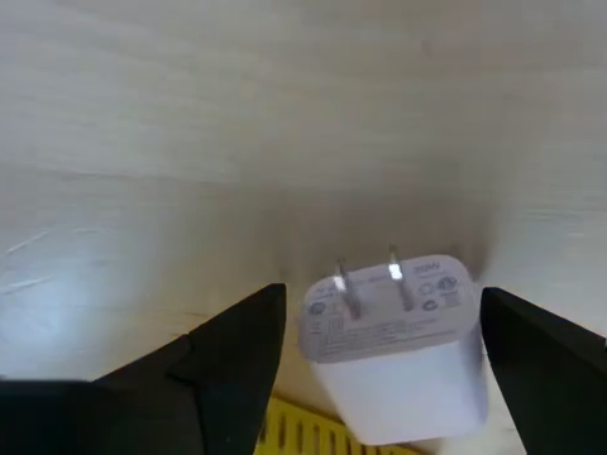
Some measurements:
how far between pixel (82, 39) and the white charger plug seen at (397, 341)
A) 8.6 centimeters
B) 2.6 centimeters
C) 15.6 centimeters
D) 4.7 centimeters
A) 8.6 centimeters
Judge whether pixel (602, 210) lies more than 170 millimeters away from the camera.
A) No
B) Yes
A) No
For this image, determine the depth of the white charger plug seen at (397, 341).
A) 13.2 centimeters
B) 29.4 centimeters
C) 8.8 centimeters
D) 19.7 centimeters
C) 8.8 centimeters
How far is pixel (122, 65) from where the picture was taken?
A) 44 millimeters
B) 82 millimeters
B) 82 millimeters
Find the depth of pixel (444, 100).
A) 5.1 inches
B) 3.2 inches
B) 3.2 inches
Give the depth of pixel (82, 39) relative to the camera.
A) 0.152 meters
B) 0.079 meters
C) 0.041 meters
B) 0.079 meters
